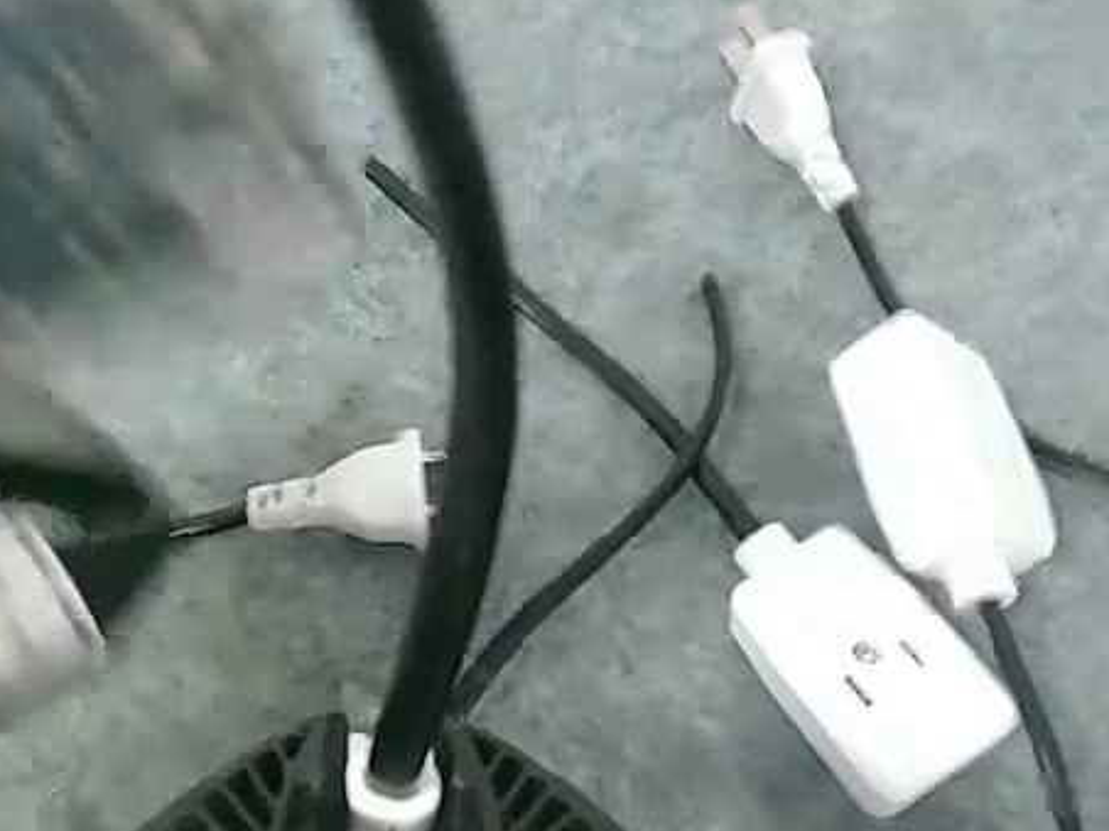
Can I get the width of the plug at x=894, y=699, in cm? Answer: About 3.3 cm
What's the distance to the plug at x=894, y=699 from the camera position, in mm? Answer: About 200 mm
